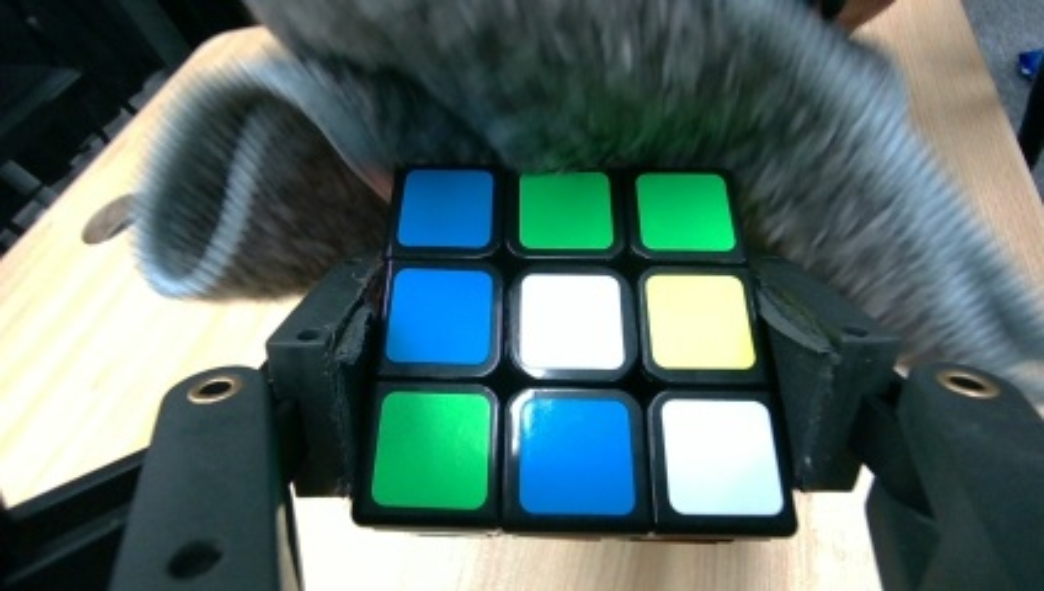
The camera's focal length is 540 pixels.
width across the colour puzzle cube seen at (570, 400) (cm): 6.1
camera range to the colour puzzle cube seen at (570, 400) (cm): 8.0
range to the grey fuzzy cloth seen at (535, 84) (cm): 9.5
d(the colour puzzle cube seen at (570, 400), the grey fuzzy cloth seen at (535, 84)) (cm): 5.5
